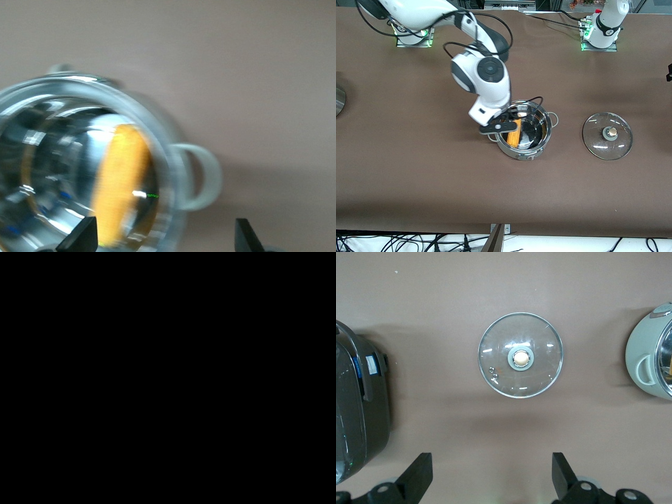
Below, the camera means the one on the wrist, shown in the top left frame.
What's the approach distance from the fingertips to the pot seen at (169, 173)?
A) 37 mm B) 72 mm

B) 72 mm

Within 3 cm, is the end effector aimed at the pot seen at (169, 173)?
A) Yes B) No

A) Yes

